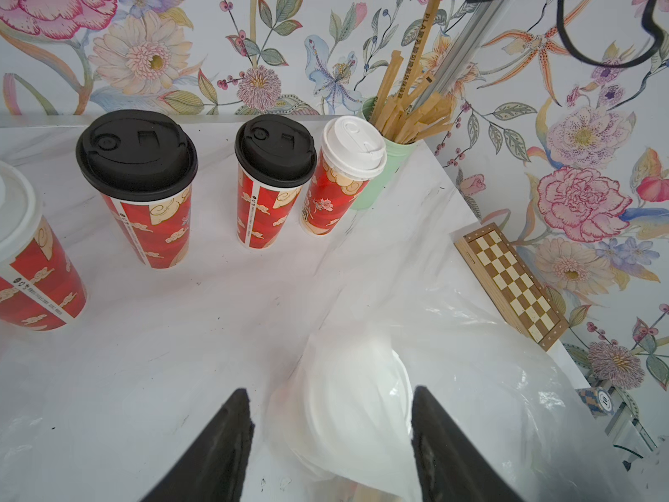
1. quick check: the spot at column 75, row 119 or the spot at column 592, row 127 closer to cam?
The spot at column 75, row 119.
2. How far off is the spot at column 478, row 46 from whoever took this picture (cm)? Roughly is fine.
65 cm.
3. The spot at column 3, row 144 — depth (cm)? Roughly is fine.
36 cm.
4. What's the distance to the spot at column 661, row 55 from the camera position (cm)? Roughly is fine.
44 cm.
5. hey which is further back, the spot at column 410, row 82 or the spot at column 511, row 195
The spot at column 511, row 195.
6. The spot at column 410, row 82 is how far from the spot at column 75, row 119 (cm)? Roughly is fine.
52 cm.
